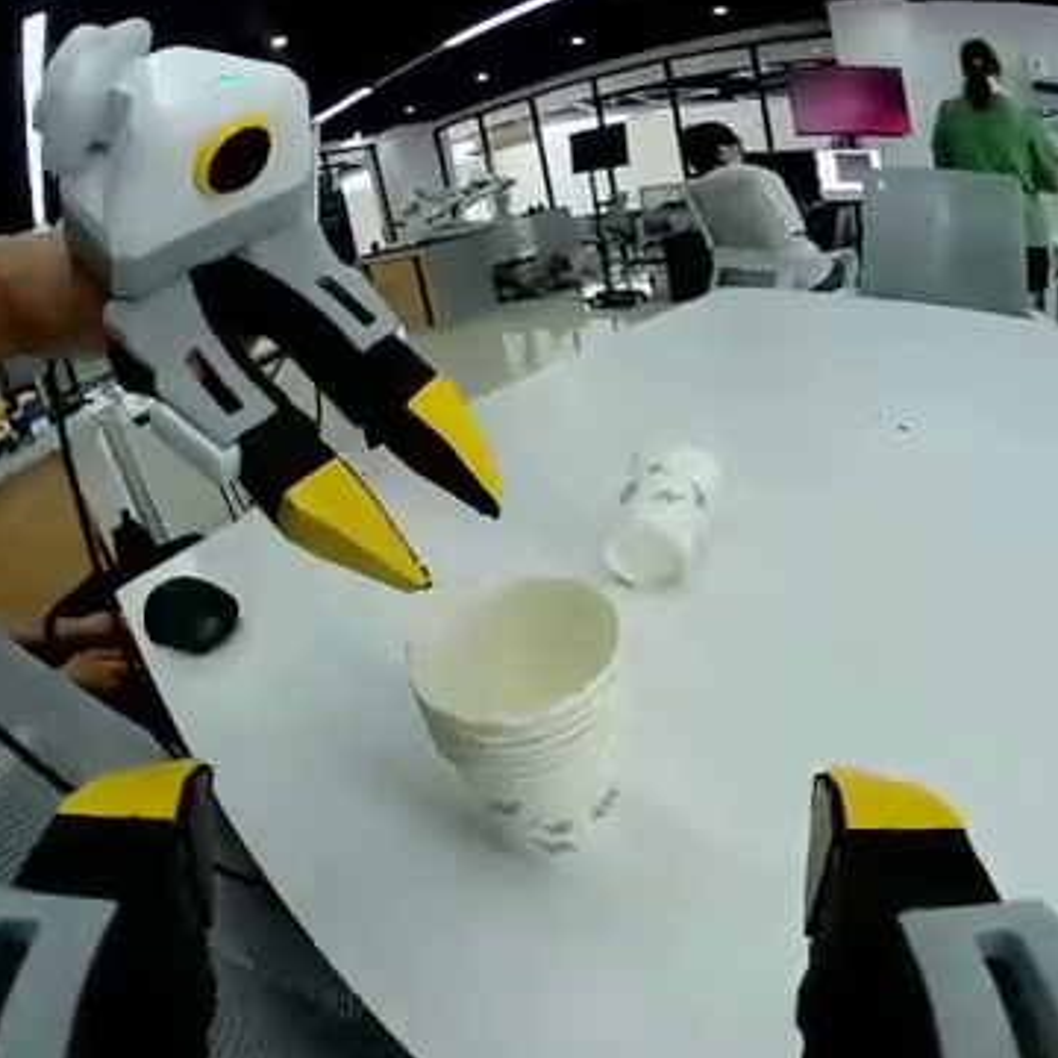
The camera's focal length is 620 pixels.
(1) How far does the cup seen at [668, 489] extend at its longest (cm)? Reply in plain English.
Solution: 9.5 centimetres end to end.
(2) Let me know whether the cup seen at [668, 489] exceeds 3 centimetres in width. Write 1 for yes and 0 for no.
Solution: 1
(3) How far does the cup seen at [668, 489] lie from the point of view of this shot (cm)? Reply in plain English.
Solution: Its depth is about 37.8 centimetres.
